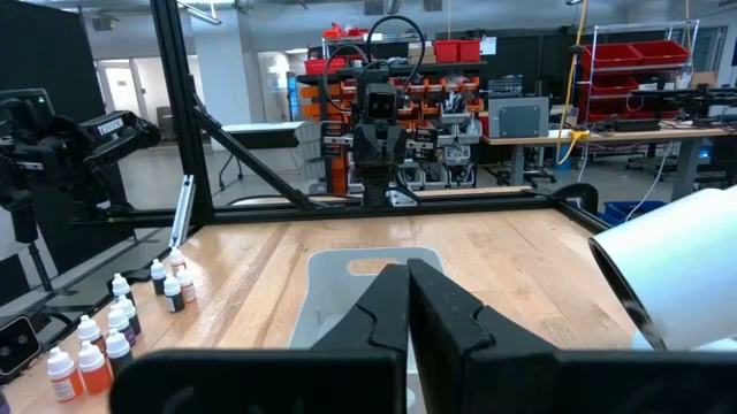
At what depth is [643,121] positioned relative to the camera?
7.914ft

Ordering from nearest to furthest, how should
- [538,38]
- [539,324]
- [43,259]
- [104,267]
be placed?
[539,324], [43,259], [104,267], [538,38]

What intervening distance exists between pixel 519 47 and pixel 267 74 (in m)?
2.975

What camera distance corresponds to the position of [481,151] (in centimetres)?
247.8

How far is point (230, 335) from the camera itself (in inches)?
16.14

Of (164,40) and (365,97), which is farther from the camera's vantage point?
(164,40)

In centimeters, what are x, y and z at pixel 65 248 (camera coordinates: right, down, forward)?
(-191.2, 24.6, 233.3)

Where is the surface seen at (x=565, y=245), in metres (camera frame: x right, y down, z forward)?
(0.308, 0.056, 0.589)

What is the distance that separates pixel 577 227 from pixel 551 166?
339.7cm

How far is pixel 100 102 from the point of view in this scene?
8.564 feet

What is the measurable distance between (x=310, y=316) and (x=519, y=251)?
0.353 m

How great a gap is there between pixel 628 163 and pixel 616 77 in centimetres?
86.0

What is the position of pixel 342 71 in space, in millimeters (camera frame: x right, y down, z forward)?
(-171, -857, 2327)

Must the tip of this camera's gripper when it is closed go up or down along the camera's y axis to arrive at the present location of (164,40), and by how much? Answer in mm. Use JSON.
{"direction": "up", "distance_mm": 322}

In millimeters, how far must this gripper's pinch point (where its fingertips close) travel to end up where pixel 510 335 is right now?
48

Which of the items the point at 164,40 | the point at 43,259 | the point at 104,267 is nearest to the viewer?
the point at 164,40

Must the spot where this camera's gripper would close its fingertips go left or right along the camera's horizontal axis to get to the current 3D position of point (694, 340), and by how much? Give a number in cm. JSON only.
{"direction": "right", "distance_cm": 22.0}

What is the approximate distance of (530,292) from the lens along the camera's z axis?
460 millimetres

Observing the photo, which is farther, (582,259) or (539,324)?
(582,259)

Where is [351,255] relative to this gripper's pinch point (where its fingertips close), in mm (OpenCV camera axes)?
(-31, 33, 307)

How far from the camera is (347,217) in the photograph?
768mm

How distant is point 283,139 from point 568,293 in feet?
8.536

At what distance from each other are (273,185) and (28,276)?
7.378ft

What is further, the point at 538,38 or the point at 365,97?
the point at 538,38

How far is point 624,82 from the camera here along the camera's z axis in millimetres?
3621

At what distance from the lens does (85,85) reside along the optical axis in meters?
2.483

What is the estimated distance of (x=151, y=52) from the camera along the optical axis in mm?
4186
